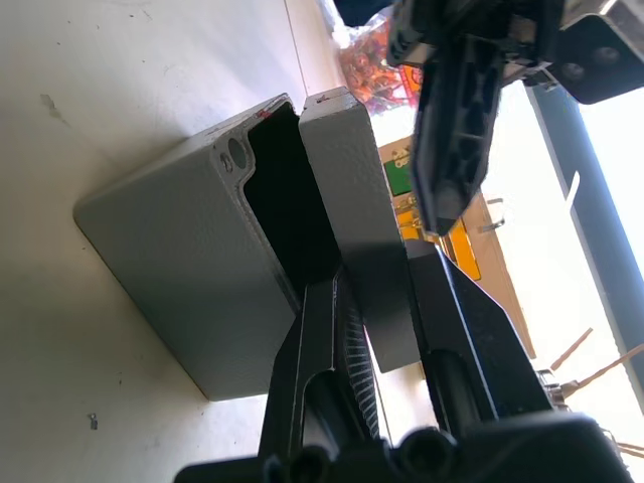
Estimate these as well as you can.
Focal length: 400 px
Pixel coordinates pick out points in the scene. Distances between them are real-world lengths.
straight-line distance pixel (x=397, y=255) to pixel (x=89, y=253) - 3.0 inches
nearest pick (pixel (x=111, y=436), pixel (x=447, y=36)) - pixel (x=111, y=436)
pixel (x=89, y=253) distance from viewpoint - 3.8 inches
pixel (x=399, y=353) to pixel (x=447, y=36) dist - 4.2 inches
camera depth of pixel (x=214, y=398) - 4.7 inches
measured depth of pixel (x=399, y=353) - 4.1 inches
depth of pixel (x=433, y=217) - 5.3 inches
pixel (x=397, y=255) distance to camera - 3.6 inches
